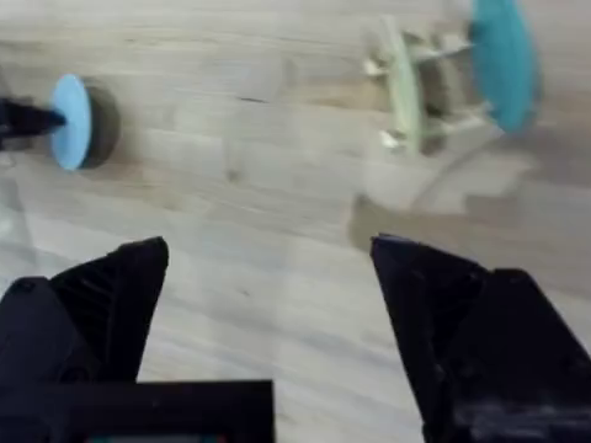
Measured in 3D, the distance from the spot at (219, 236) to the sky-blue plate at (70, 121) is 23.8 cm.
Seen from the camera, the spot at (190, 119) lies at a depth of 50.6 cm.
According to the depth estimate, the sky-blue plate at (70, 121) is 53.5 cm from the camera.
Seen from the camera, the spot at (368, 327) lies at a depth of 46.3 cm.
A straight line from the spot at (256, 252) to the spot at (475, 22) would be 29.8 cm long.
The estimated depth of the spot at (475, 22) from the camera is 37.4 cm.
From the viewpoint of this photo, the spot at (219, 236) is 50.6 cm away.
